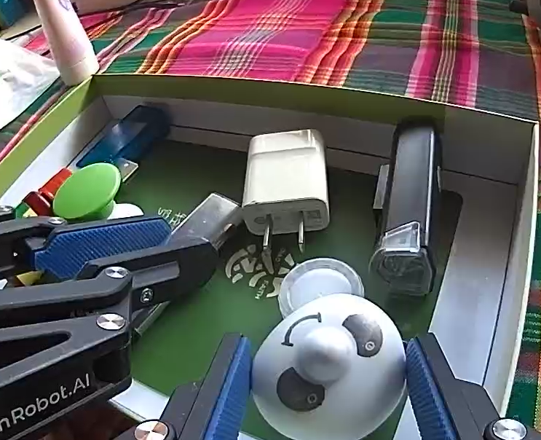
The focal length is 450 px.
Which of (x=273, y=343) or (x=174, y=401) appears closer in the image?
(x=174, y=401)

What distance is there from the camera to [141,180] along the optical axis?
22.3 cm

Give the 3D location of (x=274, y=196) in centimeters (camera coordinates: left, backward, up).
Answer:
(-0.2, -16.8, 0.9)

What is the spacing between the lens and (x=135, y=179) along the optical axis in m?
0.22

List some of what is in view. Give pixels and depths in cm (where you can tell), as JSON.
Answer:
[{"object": "white panda-faced dome", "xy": [328, 378], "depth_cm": 11.0}, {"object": "green-rimmed box", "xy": [518, 254]}]

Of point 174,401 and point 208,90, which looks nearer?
point 174,401

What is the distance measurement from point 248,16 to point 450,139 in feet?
0.77

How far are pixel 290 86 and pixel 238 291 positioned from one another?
0.09 meters

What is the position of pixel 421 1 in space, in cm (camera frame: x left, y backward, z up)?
(-11.6, -31.4, 17.6)

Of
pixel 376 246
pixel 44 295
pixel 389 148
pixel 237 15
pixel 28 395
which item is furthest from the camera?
pixel 237 15

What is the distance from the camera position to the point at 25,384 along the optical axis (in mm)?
76

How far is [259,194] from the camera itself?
17.0 centimetres

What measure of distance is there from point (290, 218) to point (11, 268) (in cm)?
10.8

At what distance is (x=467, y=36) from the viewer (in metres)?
0.27

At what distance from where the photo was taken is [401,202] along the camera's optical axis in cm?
14.6

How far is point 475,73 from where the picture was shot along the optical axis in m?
0.24

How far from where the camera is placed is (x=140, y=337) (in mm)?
160
